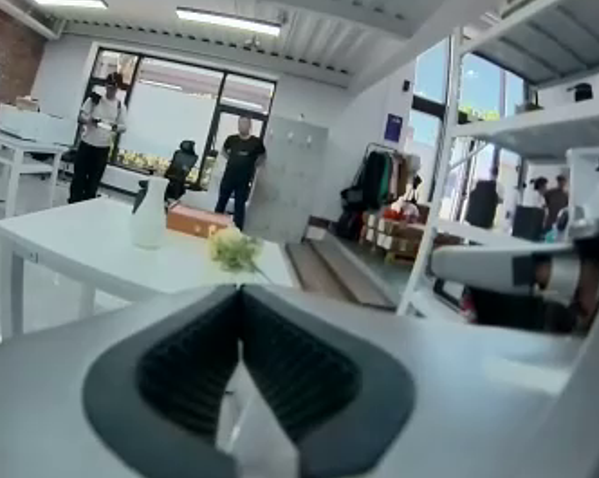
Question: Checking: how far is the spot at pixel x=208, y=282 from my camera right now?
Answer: 2.2 feet

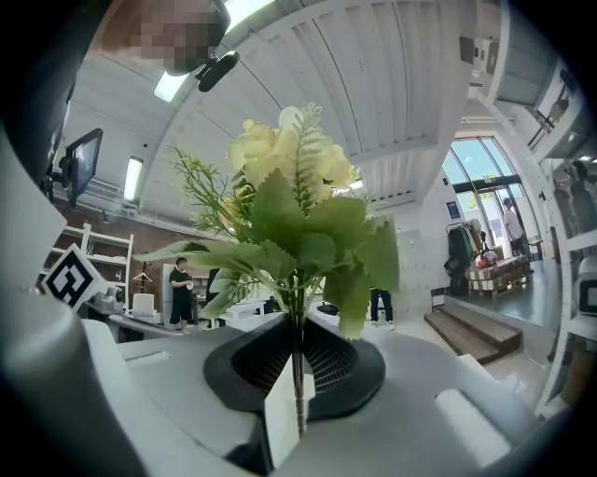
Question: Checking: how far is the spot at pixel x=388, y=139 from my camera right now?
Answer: 5.2 feet

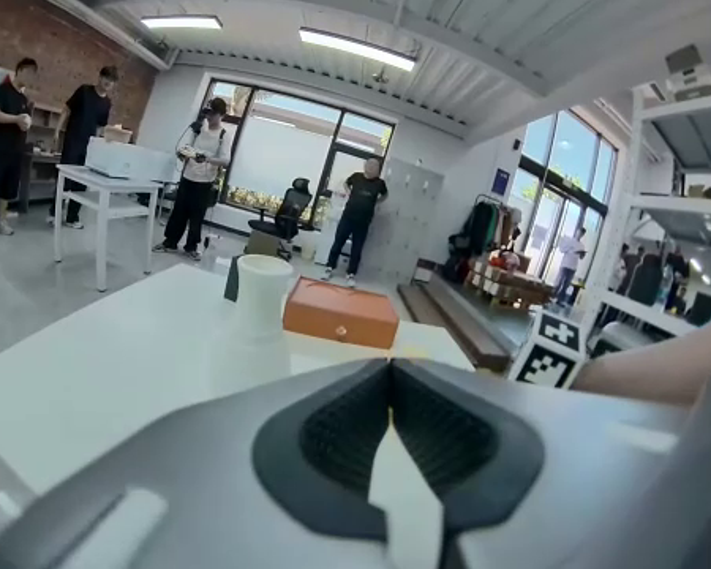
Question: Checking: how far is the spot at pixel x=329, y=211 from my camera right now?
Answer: 10.7 feet

